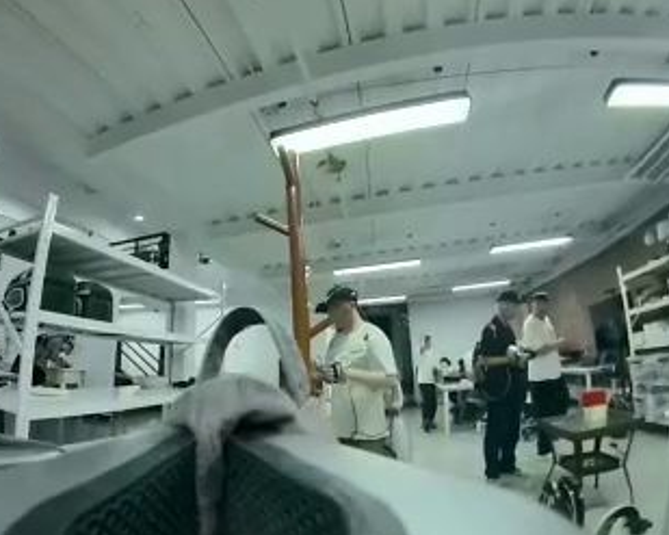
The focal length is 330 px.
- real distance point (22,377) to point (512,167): 4.04 m
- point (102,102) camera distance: 1.61 m
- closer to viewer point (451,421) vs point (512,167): point (512,167)
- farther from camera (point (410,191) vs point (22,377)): point (410,191)
